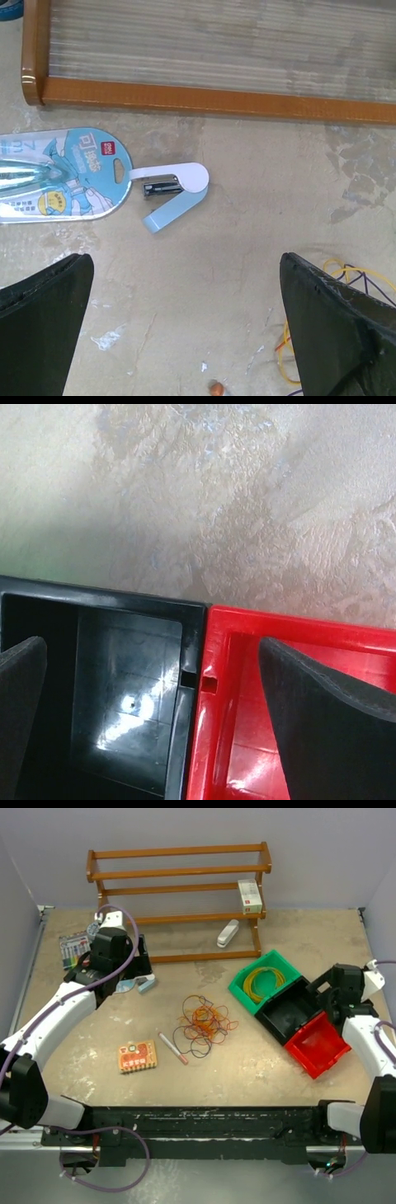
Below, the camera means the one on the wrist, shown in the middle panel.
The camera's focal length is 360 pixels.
the black bin at (128, 693) distance from viewpoint (inches) = 10.3
the black bin at (128, 693) side relative to gripper (left/right) = left
